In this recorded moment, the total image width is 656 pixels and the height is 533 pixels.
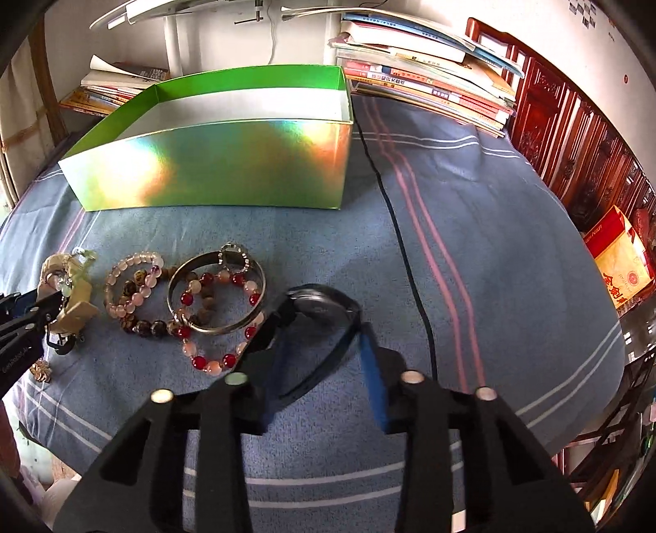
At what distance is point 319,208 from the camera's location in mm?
192

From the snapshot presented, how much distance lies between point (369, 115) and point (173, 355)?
13.73 inches

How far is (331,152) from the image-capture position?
147 millimetres

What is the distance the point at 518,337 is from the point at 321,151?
0.620 ft

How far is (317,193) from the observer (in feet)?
0.578

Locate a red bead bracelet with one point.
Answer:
(213, 365)

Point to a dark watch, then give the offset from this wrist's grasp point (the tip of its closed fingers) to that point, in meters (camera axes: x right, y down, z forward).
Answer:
(324, 304), offset (-0.001, -0.018, -0.004)

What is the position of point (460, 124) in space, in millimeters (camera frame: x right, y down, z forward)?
(215, -224, 309)

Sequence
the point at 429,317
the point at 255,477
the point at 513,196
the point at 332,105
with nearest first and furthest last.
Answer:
the point at 255,477 → the point at 429,317 → the point at 513,196 → the point at 332,105

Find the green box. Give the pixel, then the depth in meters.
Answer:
(213, 164), 0.153 meters

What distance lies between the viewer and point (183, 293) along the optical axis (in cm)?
13.0

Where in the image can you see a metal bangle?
(217, 295)

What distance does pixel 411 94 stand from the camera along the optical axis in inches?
12.95

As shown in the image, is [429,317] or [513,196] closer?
[429,317]

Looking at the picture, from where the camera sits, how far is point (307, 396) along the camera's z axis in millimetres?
117

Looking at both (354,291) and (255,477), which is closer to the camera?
(255,477)

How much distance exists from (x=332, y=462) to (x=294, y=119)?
0.612 ft

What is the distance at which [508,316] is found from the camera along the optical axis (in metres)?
0.147

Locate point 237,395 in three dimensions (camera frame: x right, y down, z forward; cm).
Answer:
(-2.7, 3.9, 6.7)

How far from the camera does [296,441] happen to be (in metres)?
0.103

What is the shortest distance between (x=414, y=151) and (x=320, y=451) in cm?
29.1
